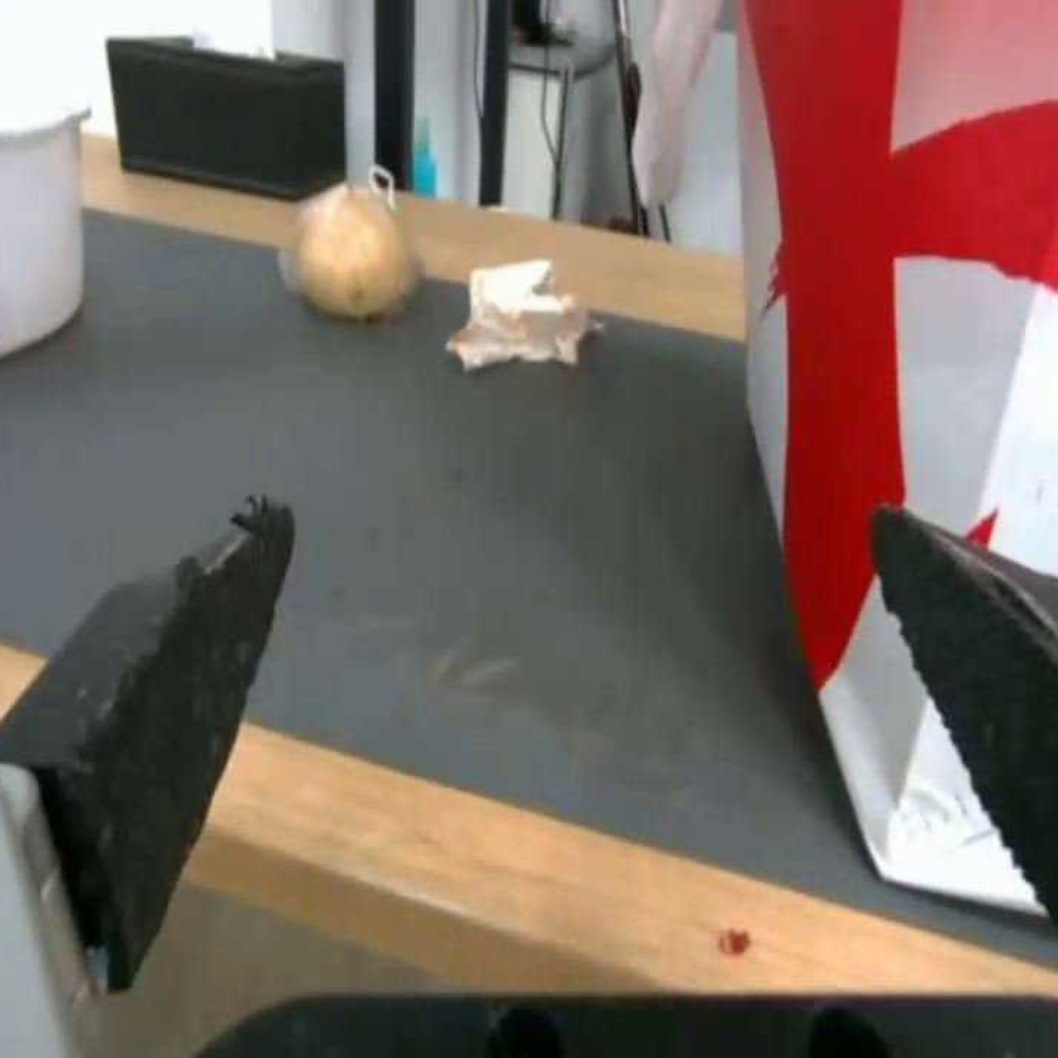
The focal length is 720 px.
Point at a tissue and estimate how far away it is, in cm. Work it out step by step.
Position in the image: (522, 316)
Opposite edges: (467, 317), (586, 310)
Size in pixels = √((586 - 467)² + (317 - 310)²) = 119 px
Physical size ≈ 8.4 cm
Depth = focal length · physical size / size in pixels = 720 · 8.4 / 119 = 50.8 cm
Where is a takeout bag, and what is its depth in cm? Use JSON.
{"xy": [1002, 294], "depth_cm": 15.8}
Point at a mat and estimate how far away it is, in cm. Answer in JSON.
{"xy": [413, 443], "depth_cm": 38.3}
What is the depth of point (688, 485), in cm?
38.2
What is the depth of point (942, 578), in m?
0.106
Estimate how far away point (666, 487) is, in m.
0.377
